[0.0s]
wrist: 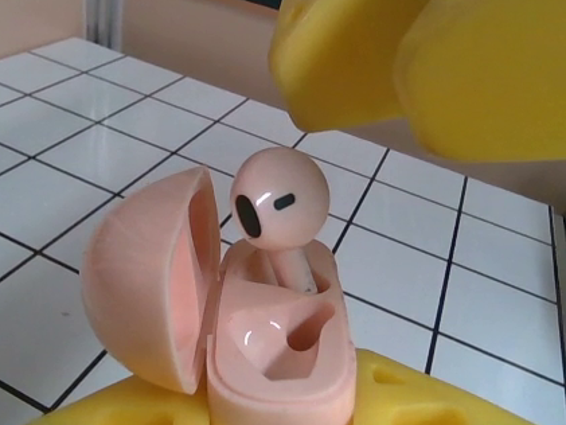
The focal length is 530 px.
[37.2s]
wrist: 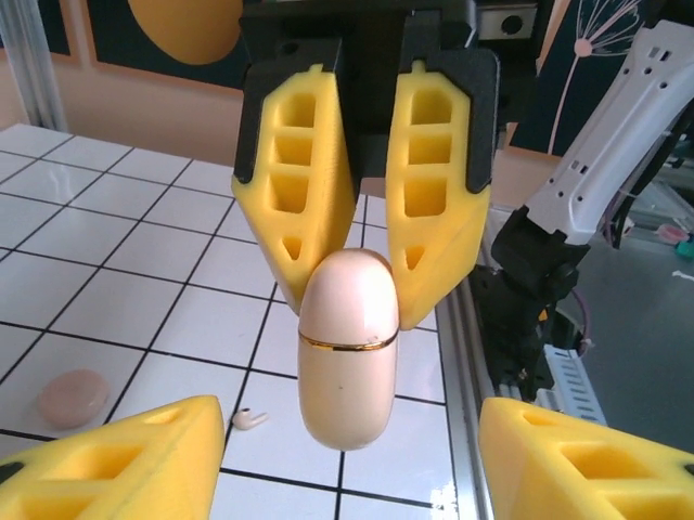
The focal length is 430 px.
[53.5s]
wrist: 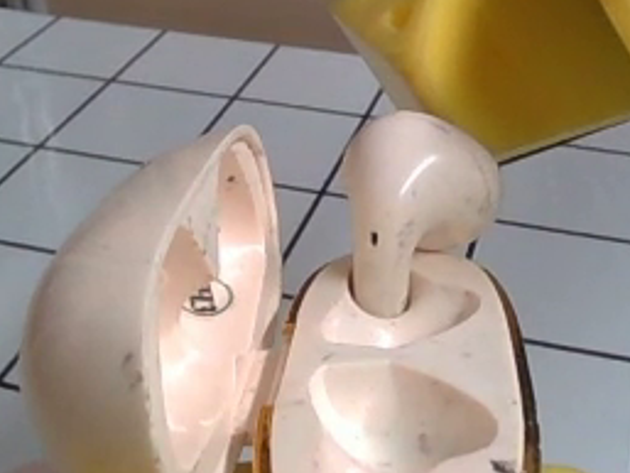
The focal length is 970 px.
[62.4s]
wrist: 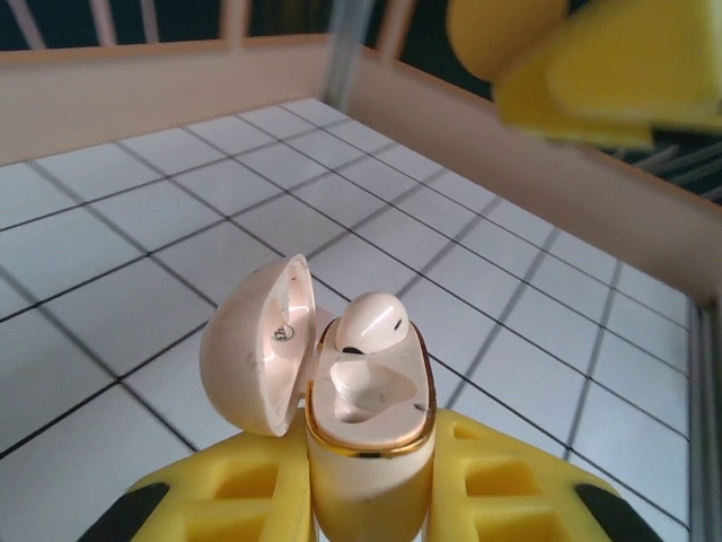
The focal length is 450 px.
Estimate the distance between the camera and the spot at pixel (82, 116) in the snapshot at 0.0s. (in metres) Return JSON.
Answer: {"result_m": 0.590}
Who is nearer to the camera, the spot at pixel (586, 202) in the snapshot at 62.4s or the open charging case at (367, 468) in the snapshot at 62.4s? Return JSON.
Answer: {"result": "open charging case at (367, 468) in the snapshot at 62.4s"}
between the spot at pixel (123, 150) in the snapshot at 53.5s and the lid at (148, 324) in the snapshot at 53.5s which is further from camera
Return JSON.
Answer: {"result": "spot at pixel (123, 150) in the snapshot at 53.5s"}
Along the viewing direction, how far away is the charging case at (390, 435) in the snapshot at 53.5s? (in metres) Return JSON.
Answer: {"result_m": 0.081}
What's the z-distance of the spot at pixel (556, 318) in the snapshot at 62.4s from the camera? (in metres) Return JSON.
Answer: {"result_m": 0.507}
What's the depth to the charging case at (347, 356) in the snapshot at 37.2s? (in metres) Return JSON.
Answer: {"result_m": 0.089}
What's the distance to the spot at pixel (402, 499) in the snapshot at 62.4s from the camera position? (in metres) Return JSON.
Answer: {"result_m": 0.070}
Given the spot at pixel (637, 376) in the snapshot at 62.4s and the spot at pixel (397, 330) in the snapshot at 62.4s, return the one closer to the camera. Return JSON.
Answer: {"result": "spot at pixel (397, 330) in the snapshot at 62.4s"}
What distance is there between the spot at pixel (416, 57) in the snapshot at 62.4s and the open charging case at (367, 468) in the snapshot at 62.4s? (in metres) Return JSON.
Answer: {"result_m": 0.809}
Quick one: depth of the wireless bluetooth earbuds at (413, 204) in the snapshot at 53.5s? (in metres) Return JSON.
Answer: {"result_m": 0.091}
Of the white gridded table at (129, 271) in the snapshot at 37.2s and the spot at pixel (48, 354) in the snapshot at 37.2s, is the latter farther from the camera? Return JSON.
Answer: {"result": false}
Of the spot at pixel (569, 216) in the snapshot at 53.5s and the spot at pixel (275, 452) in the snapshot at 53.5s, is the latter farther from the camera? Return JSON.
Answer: {"result": false}
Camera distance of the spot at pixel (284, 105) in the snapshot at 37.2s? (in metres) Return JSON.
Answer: {"result_m": 0.119}
